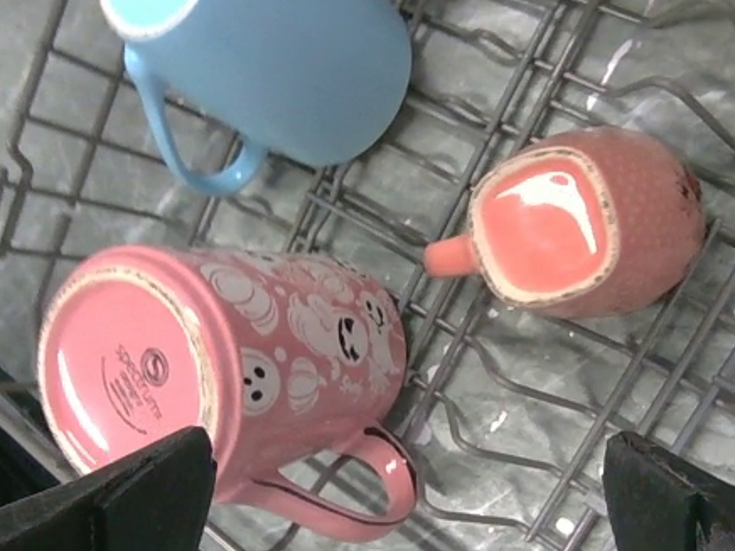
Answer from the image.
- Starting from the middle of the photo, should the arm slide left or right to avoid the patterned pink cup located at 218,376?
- right
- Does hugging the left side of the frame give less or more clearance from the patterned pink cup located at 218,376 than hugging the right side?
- less
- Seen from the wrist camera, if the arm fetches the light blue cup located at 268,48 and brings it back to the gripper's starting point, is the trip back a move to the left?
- no
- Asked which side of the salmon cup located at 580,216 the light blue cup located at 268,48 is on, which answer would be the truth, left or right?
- left
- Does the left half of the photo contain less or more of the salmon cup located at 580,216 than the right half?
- less
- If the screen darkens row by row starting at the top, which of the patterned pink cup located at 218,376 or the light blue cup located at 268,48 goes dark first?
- the light blue cup
